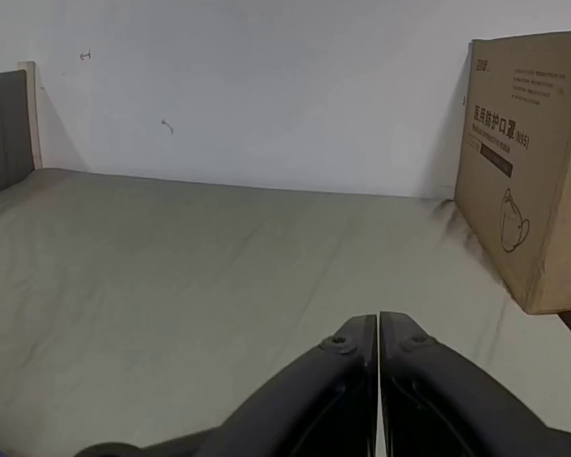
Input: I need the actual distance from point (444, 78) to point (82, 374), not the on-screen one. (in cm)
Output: About 109.3cm.
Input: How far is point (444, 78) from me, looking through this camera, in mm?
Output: About 964mm.
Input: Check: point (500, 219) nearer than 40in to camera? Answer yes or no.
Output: Yes.
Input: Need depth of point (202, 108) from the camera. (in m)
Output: About 1.135m.
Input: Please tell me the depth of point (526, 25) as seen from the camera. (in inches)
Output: About 33.0in.
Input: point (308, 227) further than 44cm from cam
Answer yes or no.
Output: Yes.
